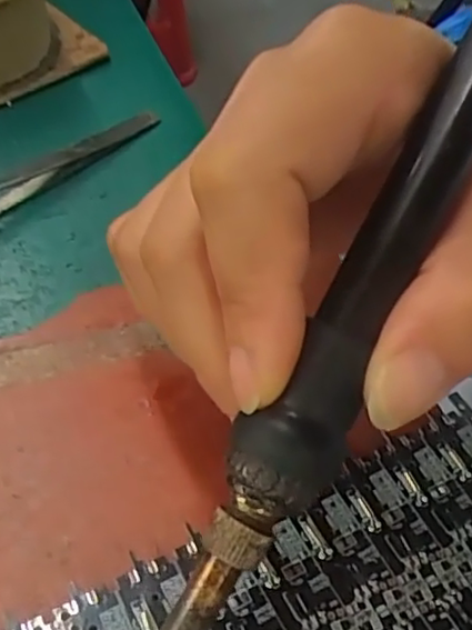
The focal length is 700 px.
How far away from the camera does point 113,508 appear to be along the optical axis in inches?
7.05

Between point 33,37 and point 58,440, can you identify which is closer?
point 58,440

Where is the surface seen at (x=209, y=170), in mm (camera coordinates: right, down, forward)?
(-5, -24, 122)

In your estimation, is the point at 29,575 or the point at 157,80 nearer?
the point at 29,575

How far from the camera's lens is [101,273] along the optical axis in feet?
0.930

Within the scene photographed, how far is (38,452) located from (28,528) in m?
0.022

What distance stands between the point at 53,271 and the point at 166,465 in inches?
4.74

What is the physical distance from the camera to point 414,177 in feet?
0.473

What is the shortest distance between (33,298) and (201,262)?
15.2 centimetres

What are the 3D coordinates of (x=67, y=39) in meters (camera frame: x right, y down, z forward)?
(-0.086, -0.138, 0.370)

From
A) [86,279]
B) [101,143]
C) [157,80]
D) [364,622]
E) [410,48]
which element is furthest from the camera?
[157,80]

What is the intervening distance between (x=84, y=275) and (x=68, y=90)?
0.121 meters

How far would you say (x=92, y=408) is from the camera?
0.652 feet

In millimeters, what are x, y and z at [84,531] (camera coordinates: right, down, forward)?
(-39, 55, 174)

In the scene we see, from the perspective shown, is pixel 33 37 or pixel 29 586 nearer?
pixel 29 586

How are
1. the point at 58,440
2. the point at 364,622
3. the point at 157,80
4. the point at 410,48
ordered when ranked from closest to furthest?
the point at 410,48, the point at 364,622, the point at 58,440, the point at 157,80

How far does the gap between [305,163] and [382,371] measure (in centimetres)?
4.0

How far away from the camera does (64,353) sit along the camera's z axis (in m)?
0.209

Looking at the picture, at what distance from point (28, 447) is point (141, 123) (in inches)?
7.67

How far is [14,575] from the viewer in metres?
0.166

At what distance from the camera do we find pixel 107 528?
175mm

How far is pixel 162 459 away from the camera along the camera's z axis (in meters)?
0.190

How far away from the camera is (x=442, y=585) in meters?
0.171
